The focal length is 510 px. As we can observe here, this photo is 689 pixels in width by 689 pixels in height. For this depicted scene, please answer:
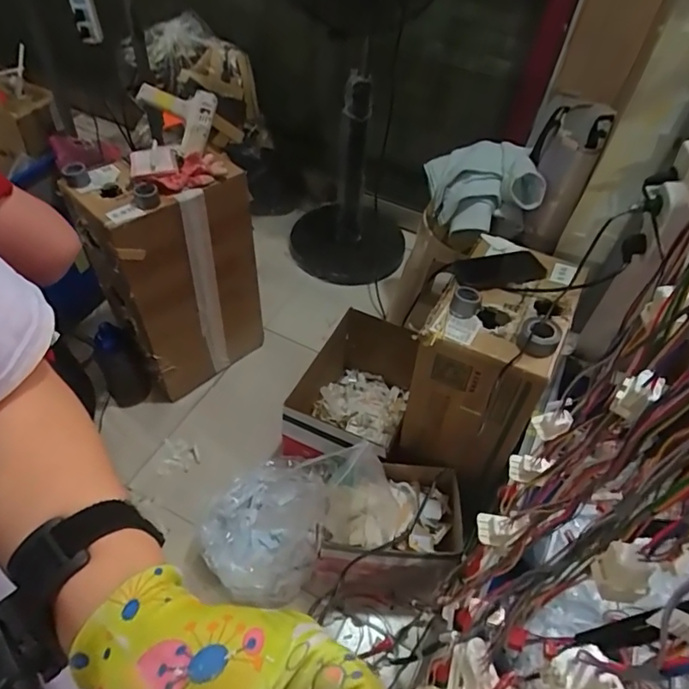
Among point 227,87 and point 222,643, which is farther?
point 227,87

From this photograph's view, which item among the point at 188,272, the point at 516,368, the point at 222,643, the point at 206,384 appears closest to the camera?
the point at 222,643

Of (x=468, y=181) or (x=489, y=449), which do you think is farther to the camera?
(x=468, y=181)

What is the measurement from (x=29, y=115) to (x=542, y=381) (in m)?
1.92

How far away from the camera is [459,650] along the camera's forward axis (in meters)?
0.46

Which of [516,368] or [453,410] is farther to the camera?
[453,410]

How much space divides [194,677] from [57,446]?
0.15m

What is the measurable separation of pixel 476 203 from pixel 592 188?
24.9 cm

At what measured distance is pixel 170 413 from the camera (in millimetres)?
1396

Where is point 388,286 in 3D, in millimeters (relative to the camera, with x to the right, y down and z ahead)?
(157, -206, 1821)

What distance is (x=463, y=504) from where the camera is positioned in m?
1.06

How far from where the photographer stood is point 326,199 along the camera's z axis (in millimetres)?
2151

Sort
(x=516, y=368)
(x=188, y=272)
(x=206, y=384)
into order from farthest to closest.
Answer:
(x=206, y=384), (x=188, y=272), (x=516, y=368)

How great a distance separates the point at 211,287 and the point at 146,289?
0.18 meters

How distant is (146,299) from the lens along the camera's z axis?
1.11 m

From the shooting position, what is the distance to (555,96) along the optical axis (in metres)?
1.74

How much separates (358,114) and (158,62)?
705 mm

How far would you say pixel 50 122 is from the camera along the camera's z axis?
72.24 inches

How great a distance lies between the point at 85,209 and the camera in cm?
100.5

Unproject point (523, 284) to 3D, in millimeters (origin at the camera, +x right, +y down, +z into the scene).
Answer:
(331, -112, 950)

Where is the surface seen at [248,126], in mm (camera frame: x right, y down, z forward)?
(-335, -765, 1797)

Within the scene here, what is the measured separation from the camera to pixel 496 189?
3.992 feet

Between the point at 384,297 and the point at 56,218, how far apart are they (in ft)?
3.94
